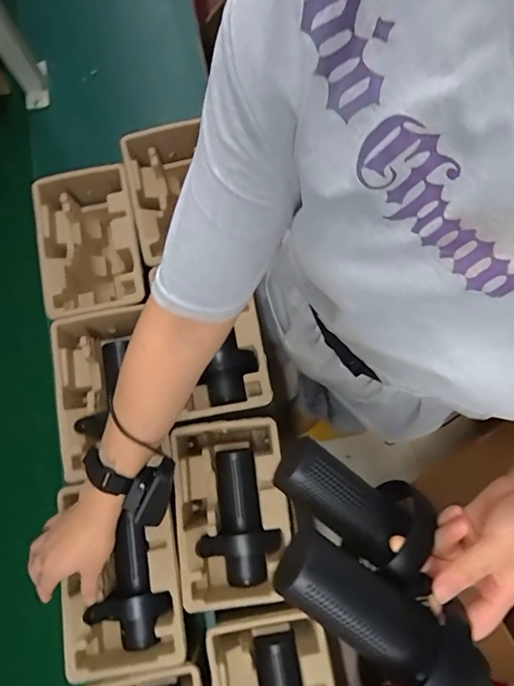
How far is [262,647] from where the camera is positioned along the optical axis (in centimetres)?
56.9

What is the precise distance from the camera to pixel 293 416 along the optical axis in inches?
55.60

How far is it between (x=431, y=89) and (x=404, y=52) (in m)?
0.02

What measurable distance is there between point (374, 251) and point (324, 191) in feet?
0.17

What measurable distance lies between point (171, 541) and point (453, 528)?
36.3 cm

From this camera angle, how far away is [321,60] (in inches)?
8.00

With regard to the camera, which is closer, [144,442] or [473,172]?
[473,172]

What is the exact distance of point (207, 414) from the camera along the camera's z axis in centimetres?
58.7

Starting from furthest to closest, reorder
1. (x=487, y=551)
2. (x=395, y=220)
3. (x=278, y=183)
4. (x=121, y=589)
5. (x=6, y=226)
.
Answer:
1. (x=6, y=226)
2. (x=121, y=589)
3. (x=487, y=551)
4. (x=278, y=183)
5. (x=395, y=220)

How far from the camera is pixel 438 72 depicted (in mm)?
187

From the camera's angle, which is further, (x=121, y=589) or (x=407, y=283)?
(x=121, y=589)

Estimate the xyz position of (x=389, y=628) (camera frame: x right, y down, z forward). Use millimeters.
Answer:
(100, 216, 321)

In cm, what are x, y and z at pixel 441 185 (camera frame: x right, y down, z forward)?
(9.3, -8.0, 21.4)

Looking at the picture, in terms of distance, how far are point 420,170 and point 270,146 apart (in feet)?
0.27

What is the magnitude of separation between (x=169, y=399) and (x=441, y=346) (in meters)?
0.24

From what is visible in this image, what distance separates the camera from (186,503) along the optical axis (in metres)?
0.57

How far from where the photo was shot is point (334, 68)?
0.21m

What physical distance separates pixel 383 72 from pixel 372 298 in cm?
14.1

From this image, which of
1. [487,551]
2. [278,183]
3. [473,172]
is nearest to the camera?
[473,172]

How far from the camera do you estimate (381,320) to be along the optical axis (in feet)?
1.03

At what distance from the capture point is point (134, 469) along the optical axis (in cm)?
43.0

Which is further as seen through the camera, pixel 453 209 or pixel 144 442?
pixel 144 442

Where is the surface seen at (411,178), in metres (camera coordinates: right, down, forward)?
(0.080, -0.086, 0.219)
